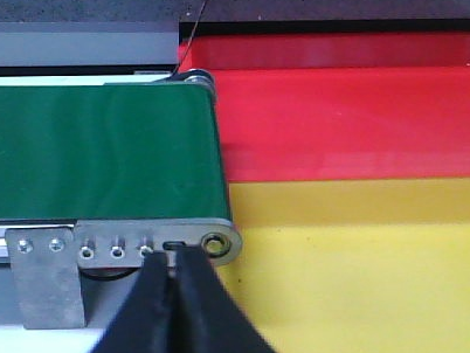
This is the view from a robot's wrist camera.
Measured left/right from the fingertips, the red tray at pixel (x=332, y=106) sits 141 millimetres right.
Along the tool axis, the red tray at pixel (x=332, y=106) sits beyond the tool tip by 400 millimetres.
The fingertips would draw level with the yellow tray at pixel (x=398, y=290) after a forward move of 182 millimetres.
The side offset from the fingertips to the yellow tray at pixel (x=398, y=290) works out to 126 millimetres right.
